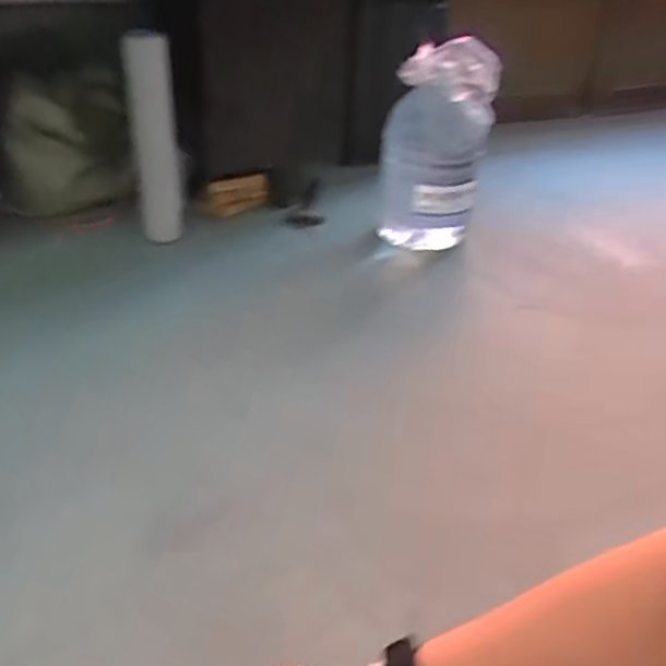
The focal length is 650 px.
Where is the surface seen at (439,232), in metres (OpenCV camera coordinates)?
(0.295, -0.280, 1.797)

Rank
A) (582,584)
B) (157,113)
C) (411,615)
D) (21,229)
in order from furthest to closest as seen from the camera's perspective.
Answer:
(21,229) > (157,113) > (411,615) > (582,584)

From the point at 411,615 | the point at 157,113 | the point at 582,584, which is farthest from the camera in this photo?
the point at 157,113

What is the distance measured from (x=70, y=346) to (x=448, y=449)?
39.83 inches

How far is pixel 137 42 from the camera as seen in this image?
134.3 cm

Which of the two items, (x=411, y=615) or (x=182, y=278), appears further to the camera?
(x=182, y=278)

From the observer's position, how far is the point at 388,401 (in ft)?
5.187

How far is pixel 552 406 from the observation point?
150.0 centimetres

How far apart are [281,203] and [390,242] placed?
1.153 ft

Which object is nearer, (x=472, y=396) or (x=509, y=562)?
(x=509, y=562)

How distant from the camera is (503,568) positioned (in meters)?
0.968

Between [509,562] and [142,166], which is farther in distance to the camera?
[142,166]

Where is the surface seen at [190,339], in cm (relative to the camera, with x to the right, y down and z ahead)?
(-38.4, 1.6, 174.4)

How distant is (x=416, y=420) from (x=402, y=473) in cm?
15.0

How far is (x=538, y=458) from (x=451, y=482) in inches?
8.61

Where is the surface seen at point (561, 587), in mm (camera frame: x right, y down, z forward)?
(131, 146, 370)

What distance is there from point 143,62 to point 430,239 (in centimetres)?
86.8

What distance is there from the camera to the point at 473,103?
1627 mm

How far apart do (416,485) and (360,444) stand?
17.1cm

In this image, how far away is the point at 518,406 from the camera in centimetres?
151.4

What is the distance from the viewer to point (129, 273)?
1.773 meters

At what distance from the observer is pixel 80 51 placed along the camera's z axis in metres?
1.514

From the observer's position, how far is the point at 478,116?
1.624 metres
